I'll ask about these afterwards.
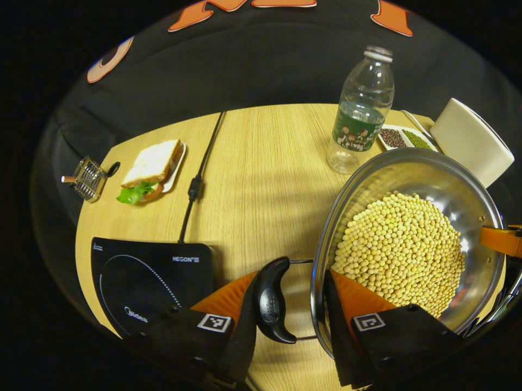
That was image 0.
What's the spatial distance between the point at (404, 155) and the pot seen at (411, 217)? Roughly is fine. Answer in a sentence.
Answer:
It comes to 86 millimeters.
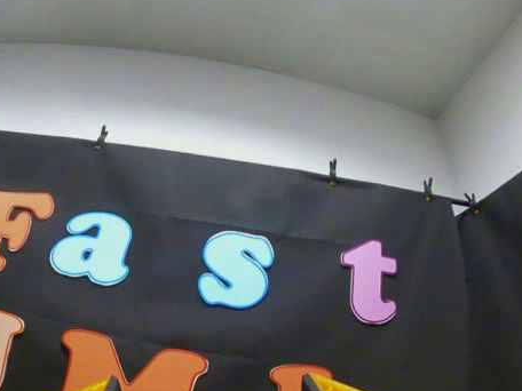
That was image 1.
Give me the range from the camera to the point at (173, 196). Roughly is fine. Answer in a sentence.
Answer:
It's roughly 907 millimeters from the lens.
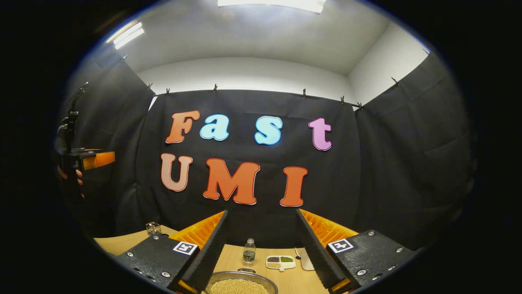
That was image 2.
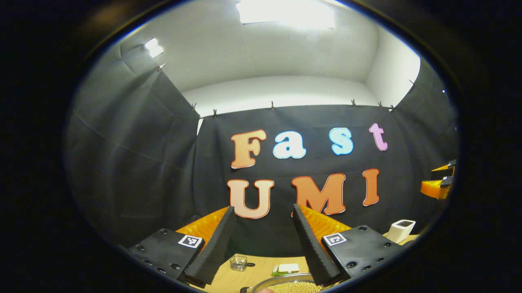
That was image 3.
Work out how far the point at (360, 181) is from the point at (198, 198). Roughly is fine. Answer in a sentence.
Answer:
It comes to 892 millimeters.
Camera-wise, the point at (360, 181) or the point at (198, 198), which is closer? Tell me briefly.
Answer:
Going with the point at (360, 181).
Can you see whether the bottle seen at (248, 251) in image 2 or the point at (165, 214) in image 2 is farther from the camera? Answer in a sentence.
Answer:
I'd go with the point at (165, 214) in image 2.
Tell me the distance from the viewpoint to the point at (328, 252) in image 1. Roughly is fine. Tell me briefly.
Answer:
886 millimeters.
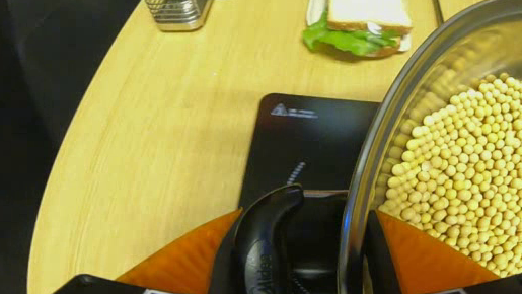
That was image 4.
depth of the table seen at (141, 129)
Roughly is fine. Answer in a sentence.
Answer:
The table seen at (141, 129) sits about 309 millimeters away.
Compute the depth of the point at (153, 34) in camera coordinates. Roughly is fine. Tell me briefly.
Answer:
361 millimeters from the camera.
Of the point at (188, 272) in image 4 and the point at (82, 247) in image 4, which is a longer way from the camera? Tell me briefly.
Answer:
The point at (82, 247) in image 4, by depth.
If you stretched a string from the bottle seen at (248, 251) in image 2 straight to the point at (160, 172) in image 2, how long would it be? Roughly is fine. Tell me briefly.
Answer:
Straight line: 739 millimeters.
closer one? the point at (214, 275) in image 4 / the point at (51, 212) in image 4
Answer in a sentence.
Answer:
The closer one is the point at (214, 275) in image 4.
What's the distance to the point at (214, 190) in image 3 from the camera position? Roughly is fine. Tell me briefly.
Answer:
Around 666 millimeters.
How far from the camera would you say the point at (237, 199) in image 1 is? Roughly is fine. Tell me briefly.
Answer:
About 933 millimeters from the camera.
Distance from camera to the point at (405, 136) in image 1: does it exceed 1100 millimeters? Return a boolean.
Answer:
true
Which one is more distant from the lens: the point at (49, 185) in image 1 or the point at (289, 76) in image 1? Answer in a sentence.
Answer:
The point at (289, 76) in image 1 is the more distant one.
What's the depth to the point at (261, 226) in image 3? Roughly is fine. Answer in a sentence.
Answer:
The camera is 528 millimeters from the point at (261, 226) in image 3.
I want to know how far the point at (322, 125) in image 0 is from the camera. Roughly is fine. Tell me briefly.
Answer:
Depth: 300 millimeters.
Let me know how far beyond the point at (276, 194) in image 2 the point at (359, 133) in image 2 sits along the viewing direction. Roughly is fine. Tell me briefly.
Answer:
156 millimeters, approximately.
